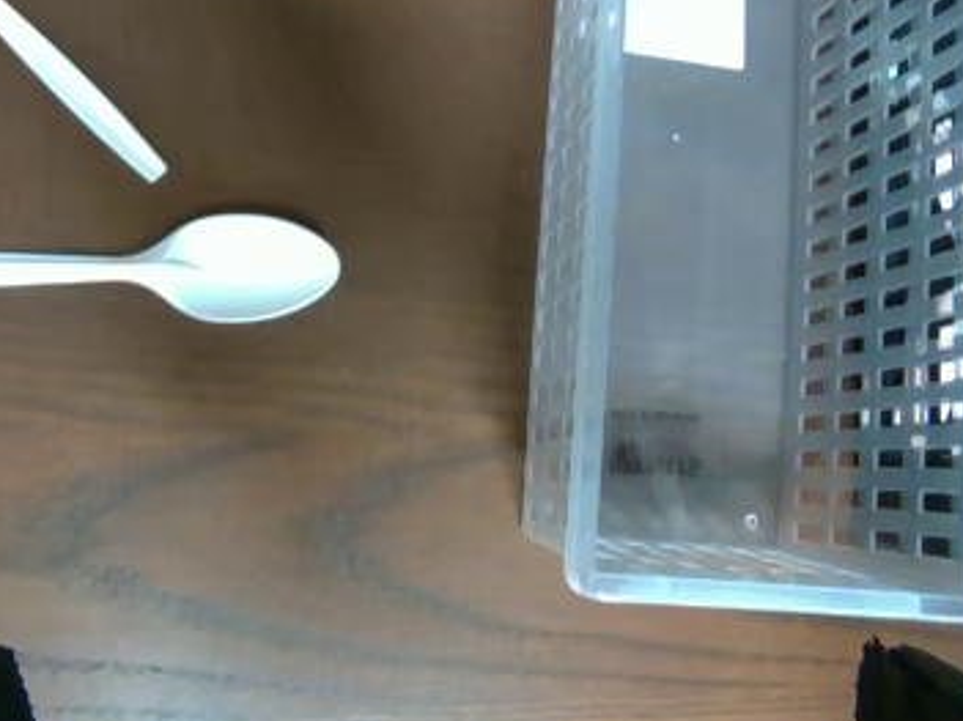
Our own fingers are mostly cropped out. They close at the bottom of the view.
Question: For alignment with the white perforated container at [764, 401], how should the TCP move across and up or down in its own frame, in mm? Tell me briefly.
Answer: Move 128 millimeters to the right and 87 millimeters down.

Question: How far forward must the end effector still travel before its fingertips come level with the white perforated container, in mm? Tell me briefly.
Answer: Roughly 235 millimeters.

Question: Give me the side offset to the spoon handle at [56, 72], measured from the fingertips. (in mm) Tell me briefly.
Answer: Looks like 129 millimeters to the left.

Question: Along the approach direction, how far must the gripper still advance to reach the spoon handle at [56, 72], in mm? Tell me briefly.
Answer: Roughly 248 millimeters ahead of the tips.

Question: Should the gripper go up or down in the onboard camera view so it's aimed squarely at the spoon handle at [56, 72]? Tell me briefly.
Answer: Move up in the image.

